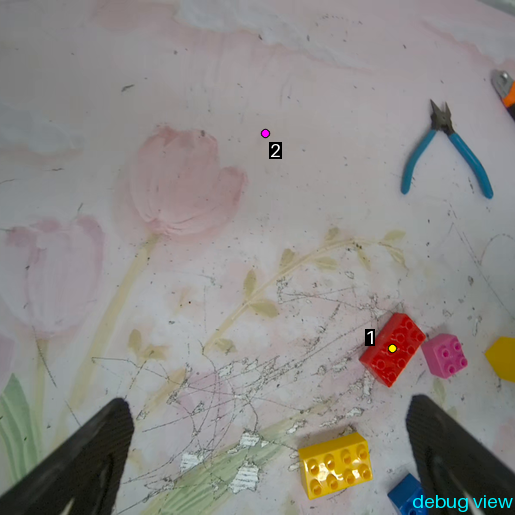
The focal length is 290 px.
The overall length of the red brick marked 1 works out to 2.5 inches.
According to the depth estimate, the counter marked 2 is 12.2 inches from the camera.
